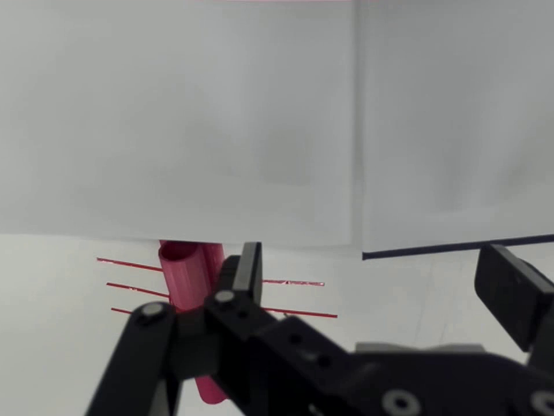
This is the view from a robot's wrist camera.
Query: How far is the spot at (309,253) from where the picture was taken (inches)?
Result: 10.1 inches
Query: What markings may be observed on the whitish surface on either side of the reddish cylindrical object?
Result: Thin red lines run roughly sideways across the surface.
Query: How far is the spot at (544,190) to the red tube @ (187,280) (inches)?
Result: 8.3 inches
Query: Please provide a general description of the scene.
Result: Pale, sheet-like material covers the upper part of the view, with a thin dark strip along part of its lower edge. Below it, a red cylindrical object and several thin red lines appear on a whitish surface. Black gripper parts occupy the bottom and right of the foreground.
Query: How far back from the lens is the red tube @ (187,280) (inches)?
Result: 10.0 inches
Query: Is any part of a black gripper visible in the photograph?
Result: Yes, it is.
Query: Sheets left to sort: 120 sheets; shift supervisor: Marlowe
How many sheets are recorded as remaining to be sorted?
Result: There are 120 sheets remaining to be sorted.
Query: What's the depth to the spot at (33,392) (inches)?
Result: 17.0 inches
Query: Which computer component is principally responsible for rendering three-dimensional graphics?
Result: The graphics processing unit (GPU).
